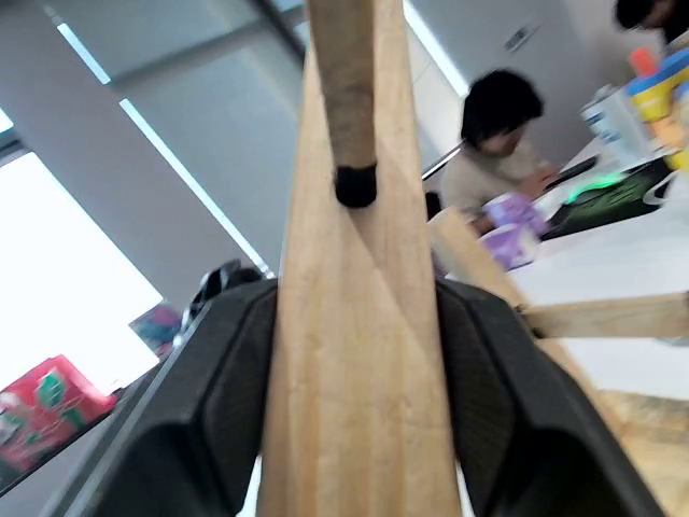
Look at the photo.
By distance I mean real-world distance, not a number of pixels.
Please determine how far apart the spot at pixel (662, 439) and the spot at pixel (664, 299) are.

Close to 12.3 cm.

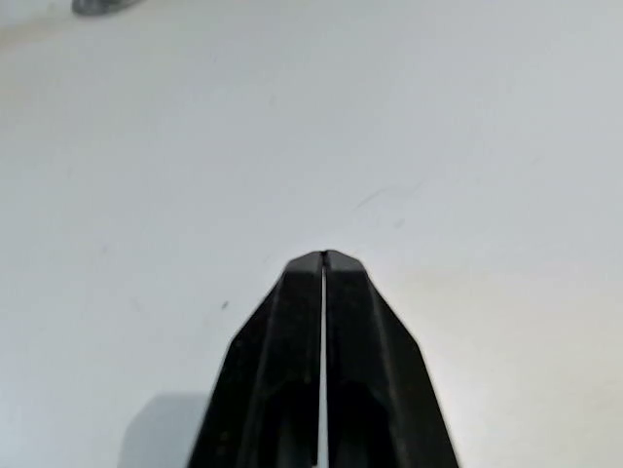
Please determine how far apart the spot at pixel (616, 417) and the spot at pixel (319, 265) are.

Close to 9.6 cm.

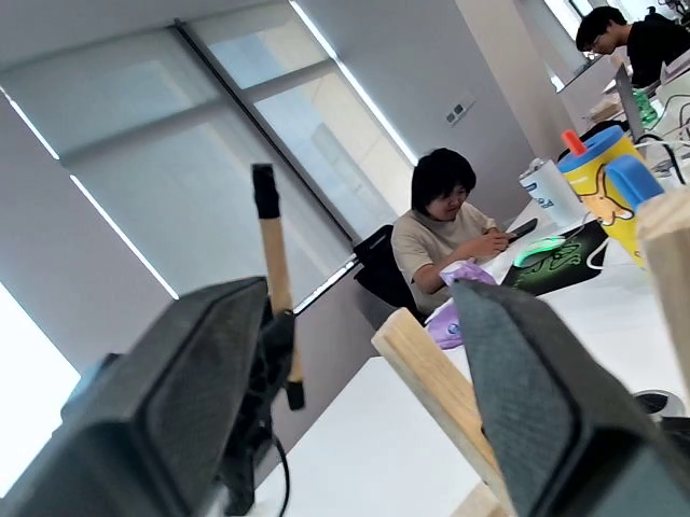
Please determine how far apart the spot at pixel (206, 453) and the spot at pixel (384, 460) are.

Close to 52.5 cm.

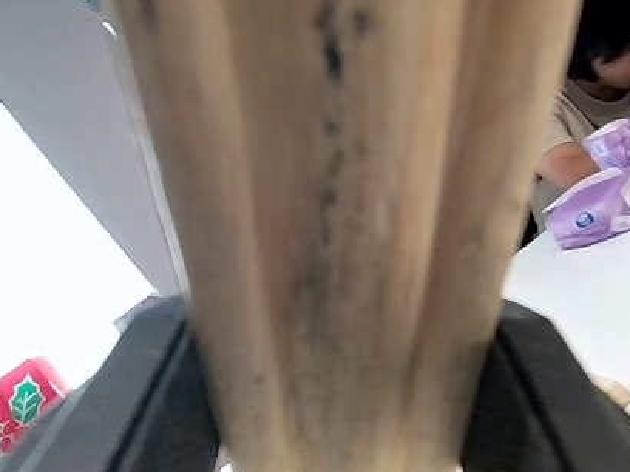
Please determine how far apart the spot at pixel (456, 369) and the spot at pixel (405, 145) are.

Close to 3.4 cm.

